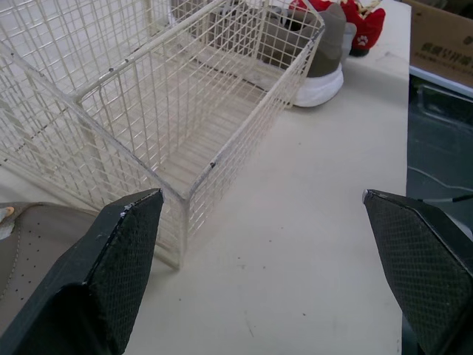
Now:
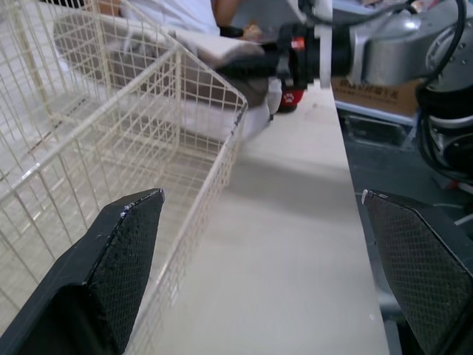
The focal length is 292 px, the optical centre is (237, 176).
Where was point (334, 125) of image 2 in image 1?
[403, 75]
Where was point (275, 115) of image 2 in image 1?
[346, 57]
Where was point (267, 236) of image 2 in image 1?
[317, 154]
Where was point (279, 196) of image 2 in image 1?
[334, 125]
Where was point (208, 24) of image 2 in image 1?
out of view
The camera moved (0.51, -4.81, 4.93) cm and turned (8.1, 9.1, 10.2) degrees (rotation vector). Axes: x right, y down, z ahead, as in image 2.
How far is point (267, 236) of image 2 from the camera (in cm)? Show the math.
Same point in image 1: (317, 154)
Lens distortion: small
Without the rotation = (317, 154) rotated by (-8.1, -9.1, -10.2) degrees = (267, 186)
Shift in y = 186 − 236 = -50 px
Pixels from centre = 186 − 176 = 10 px
Depth = (focal length × move down − pixels from centre × move ahead) / shift = (292 × (-4.81) − 10 × 4.93) / (-50) = (-1404.52 − 49.3) / (-50) = -1453.82 / (-50) = 29.1 cm
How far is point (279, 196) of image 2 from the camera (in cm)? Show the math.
Same point in image 1: (334, 125)
Lens distortion: small
Without the rotation = (334, 125) rotated by (-8.1, -9.1, -10.2) degrees = (277, 156)
Shift in y = 156 − 196 = -40 px
Pixels from centre = 156 − 176 = -20 px
Depth = (focal length × move down − pixels from centre × move ahead) / shift = (292 × (-4.81) − (-20) × 4.93) / (-40) = (-1404.52 − (-98.6)) / (-40) = -1305.92 / (-40) = 32.6 cm
